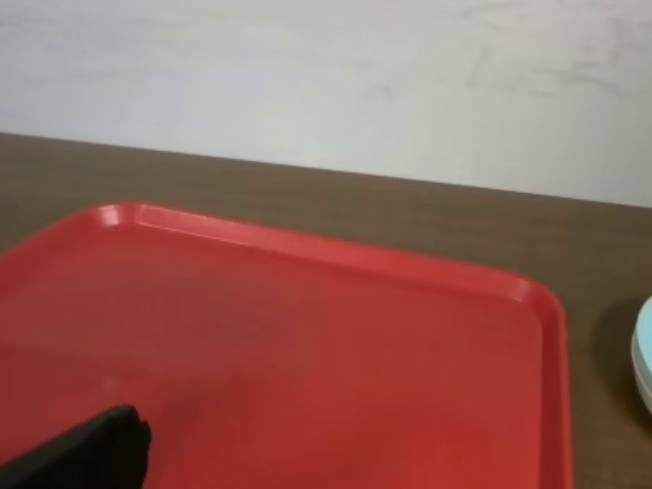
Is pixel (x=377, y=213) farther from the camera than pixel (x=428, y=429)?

yes

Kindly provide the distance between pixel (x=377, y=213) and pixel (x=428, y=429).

27.3 centimeters

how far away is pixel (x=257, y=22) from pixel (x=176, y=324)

33.8 centimeters

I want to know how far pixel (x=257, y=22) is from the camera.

57.0 centimeters

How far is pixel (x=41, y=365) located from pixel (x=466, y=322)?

27.5 centimeters

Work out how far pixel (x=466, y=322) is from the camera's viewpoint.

38.8 centimeters

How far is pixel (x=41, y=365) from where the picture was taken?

35.4 centimeters

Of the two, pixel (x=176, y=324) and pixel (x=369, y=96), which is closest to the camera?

pixel (x=176, y=324)

